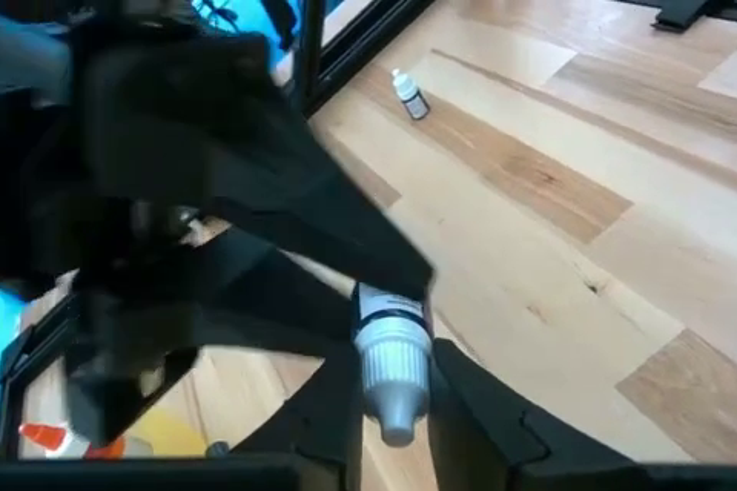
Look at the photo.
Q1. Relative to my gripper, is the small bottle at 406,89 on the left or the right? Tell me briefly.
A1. Horizontally, the small bottle at 406,89 is offset from the gripper to the right.

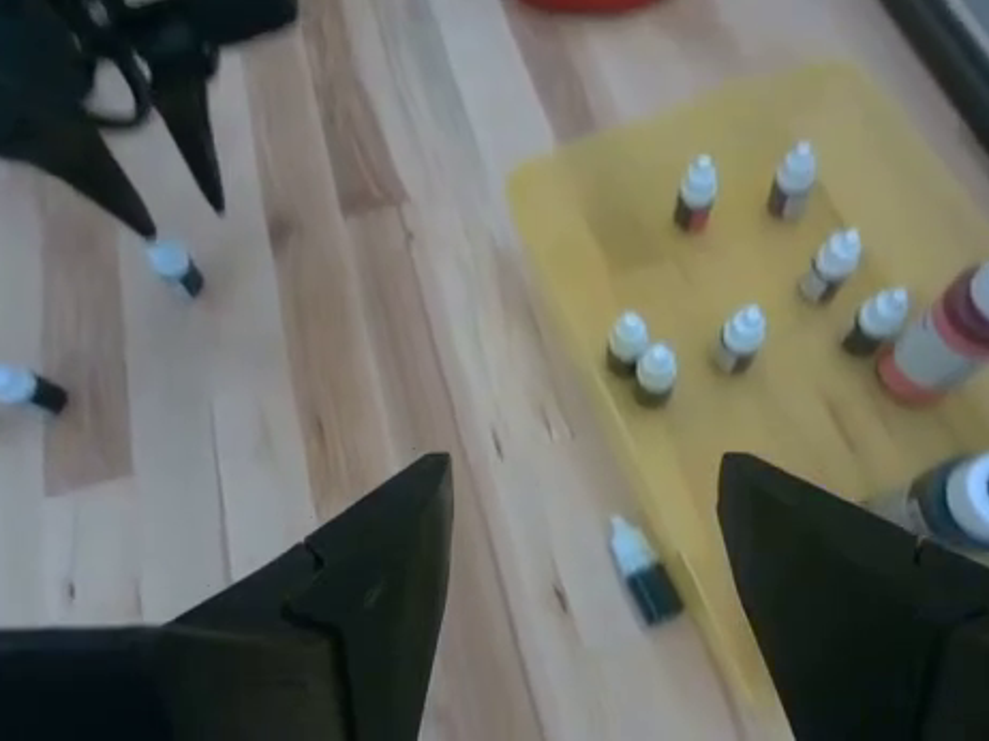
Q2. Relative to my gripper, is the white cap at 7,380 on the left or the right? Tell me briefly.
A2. Horizontally, the white cap at 7,380 is offset from the gripper to the left.

